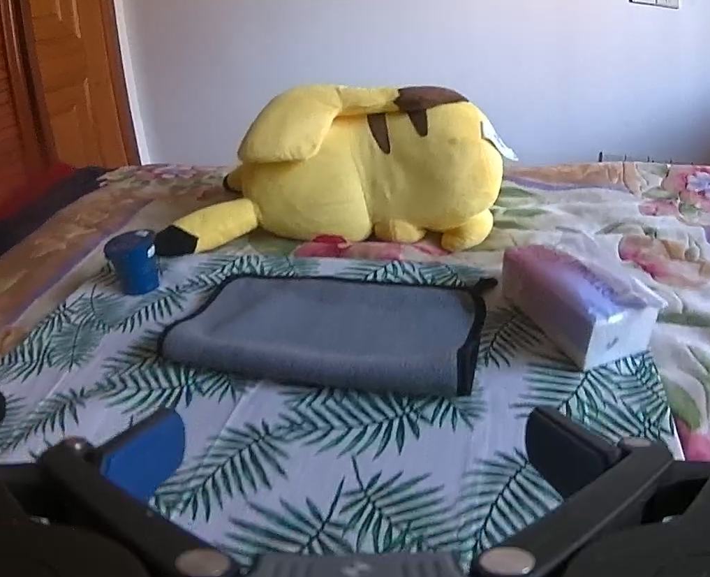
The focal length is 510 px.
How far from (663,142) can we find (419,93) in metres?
1.193

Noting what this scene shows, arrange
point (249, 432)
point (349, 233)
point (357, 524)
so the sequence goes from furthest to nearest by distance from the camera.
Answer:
point (349, 233), point (249, 432), point (357, 524)

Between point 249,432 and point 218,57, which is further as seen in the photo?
point 218,57

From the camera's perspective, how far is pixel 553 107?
147.1cm

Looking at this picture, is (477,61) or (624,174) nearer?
(624,174)

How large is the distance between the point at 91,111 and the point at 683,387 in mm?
1900

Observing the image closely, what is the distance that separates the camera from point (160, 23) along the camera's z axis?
1654 millimetres

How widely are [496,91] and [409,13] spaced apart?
0.368 m

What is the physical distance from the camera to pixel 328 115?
2.215ft

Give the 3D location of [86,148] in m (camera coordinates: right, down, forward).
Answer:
(-0.963, -0.501, 1.628)

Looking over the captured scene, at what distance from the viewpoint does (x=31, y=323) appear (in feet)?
1.872

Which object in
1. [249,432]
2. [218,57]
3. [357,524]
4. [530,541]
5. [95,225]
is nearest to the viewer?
[530,541]

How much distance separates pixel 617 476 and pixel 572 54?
5.329 ft

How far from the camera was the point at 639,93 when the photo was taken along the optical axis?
4.467 feet

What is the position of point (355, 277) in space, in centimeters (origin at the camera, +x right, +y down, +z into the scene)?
(0.0, -1.3, 59.6)

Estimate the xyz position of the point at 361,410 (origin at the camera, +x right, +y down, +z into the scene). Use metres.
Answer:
(0.005, 0.096, 0.401)

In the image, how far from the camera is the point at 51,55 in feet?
4.507

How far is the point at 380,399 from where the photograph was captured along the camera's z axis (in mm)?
410

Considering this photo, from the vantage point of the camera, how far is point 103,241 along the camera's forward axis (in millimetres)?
754

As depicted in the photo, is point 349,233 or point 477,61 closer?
point 349,233

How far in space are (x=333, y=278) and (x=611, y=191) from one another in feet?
1.776

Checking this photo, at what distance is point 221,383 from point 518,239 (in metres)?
0.451

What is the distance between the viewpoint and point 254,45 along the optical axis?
1.626 meters
